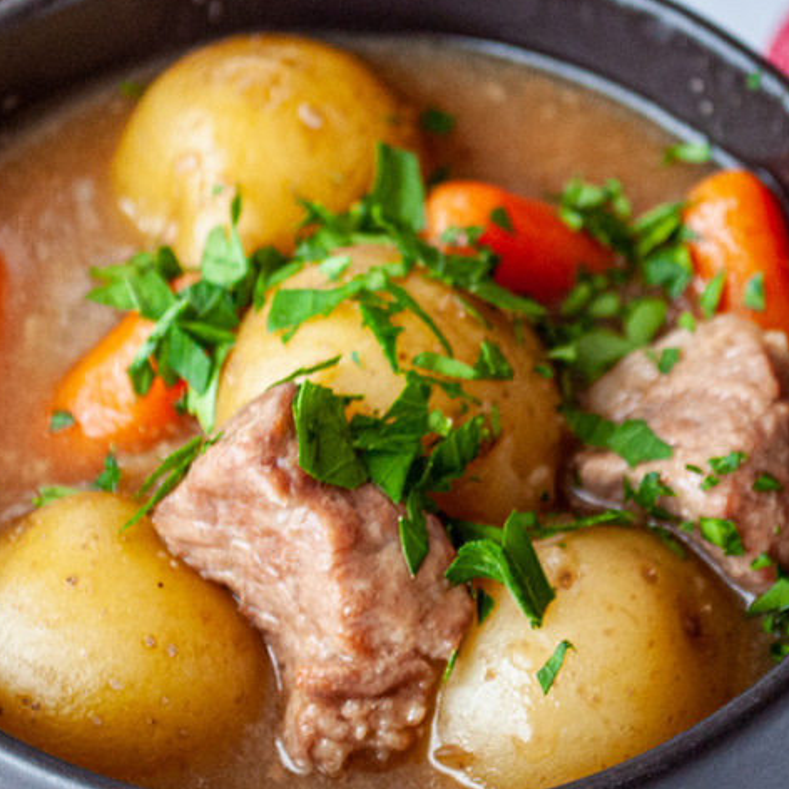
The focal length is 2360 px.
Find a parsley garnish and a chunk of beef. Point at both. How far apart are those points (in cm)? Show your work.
Parsley garnish: pixel (503, 562), depth ≈ 27.6 cm
Chunk of beef: pixel (318, 585), depth ≈ 27.5 cm
Offset in the image plane ≈ 2.2 cm
Depth offset = 27.6 - 27.5 = 0.1 cm
Total distance = √(offset in the image plane² + depth offset²) = √(2.2² + 0.1²) = 2.2 cm
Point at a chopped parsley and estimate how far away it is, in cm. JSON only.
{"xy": [617, 437], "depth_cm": 29.9}
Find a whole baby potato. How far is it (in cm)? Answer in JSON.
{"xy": [96, 641], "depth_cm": 28.2}
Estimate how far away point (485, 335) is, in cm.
30.2
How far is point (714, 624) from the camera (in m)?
0.292
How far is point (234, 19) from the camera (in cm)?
35.4
